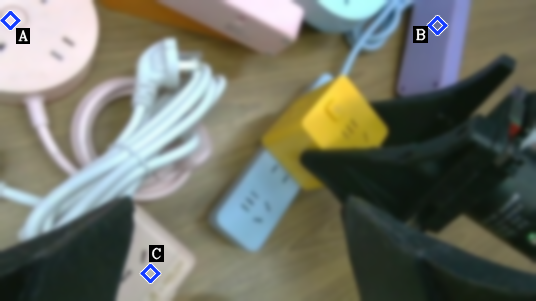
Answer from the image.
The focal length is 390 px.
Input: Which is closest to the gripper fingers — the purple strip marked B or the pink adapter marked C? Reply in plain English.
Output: Of the purple strip marked B and the pink adapter marked C, the fingers are closer to the pink adapter.
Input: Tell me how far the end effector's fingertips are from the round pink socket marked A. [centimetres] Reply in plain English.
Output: The distance separating the round pink socket marked A from the fingertips is 20.0 centimeters.
